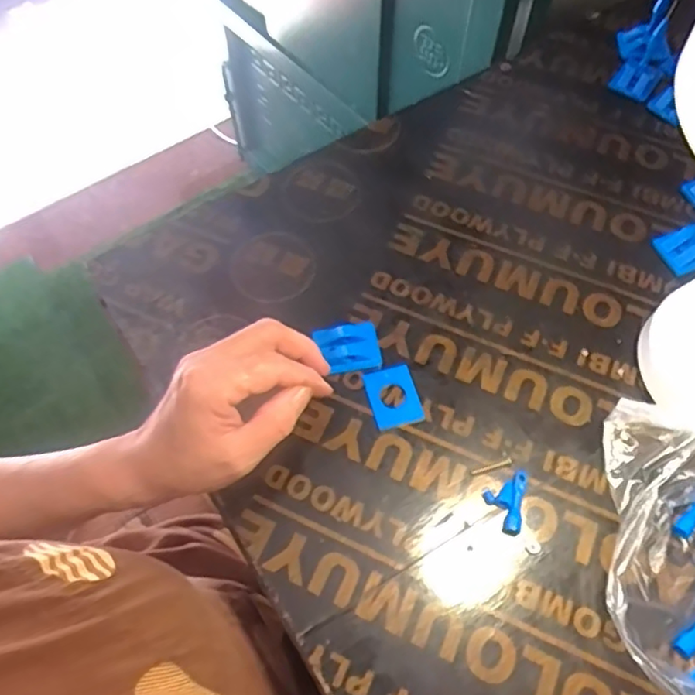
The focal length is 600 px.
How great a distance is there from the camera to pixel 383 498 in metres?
0.38

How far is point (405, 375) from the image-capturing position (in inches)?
16.41

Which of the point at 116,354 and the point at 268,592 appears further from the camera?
the point at 116,354

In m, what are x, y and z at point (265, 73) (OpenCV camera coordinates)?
(-0.192, -0.636, 1.402)

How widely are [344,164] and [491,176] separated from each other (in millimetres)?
123

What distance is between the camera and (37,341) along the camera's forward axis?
1359mm

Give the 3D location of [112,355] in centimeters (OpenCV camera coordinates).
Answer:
(-52.5, 1.8, 134.7)

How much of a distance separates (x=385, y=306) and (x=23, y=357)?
1154 millimetres

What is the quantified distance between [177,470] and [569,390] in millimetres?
259

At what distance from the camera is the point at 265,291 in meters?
0.45

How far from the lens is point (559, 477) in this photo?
1.255 ft

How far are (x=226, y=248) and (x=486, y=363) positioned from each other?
216 mm

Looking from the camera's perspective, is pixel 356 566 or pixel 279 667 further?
pixel 279 667

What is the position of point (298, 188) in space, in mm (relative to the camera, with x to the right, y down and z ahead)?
(-41, -132, 499)

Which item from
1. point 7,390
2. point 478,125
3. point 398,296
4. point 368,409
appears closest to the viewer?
point 368,409

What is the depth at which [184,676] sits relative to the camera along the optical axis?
0.895ft

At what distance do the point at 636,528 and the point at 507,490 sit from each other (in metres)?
0.07

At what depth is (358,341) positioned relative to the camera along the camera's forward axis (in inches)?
16.43

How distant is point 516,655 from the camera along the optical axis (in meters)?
0.34

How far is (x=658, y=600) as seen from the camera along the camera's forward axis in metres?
0.35

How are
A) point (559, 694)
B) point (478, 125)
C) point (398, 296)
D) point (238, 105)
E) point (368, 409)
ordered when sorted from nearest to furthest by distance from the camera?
point (559, 694)
point (368, 409)
point (398, 296)
point (478, 125)
point (238, 105)

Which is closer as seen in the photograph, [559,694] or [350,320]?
[559,694]

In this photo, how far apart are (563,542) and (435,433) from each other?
0.330ft
